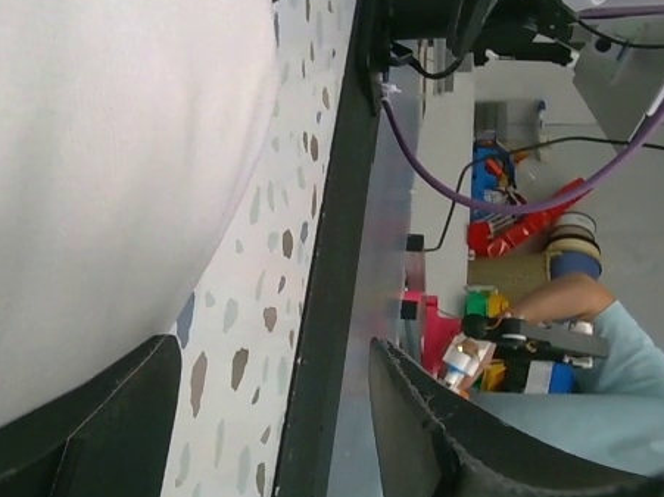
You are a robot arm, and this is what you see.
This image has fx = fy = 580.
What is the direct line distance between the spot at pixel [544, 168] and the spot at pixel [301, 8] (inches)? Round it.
Around 108 inches
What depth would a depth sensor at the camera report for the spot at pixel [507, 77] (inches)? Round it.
Around 109 inches
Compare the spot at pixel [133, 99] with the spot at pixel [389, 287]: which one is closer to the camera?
The spot at pixel [133, 99]
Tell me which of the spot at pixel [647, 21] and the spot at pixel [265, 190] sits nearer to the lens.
The spot at pixel [265, 190]
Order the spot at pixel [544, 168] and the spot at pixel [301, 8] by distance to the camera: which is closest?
The spot at pixel [301, 8]
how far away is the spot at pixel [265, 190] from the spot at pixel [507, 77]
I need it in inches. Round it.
Around 109 inches
